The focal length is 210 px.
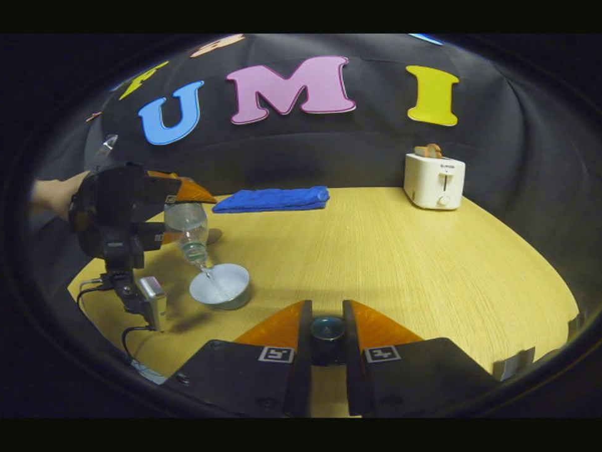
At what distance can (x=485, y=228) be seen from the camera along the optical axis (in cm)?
34.2

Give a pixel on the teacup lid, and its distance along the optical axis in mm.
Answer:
[327, 331], 105 mm

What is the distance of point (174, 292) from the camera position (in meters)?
0.295

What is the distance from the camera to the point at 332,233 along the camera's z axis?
431 mm

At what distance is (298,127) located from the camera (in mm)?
589

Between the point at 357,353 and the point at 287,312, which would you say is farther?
the point at 287,312

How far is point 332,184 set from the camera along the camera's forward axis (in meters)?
0.715

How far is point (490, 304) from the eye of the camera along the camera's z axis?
0.549 ft

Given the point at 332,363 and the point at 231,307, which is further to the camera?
the point at 231,307

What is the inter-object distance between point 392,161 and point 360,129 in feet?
0.533

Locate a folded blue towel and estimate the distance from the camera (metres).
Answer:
[271,199], 0.634 metres

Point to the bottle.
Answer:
(188,229)

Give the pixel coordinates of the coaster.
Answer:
[213, 236]

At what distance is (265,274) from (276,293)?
5.6 centimetres

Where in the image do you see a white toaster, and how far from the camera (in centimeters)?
(434, 182), 42.4 centimeters

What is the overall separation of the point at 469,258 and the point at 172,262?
600mm

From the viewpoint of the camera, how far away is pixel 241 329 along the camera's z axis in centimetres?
21.8

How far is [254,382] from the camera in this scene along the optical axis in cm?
4.9

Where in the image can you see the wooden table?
[412, 263]

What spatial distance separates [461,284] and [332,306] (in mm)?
195

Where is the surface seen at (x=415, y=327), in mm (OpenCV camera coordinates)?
(128, 127, 180)

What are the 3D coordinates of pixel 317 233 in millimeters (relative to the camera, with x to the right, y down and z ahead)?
(35, 18, 437)

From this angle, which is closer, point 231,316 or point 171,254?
point 231,316
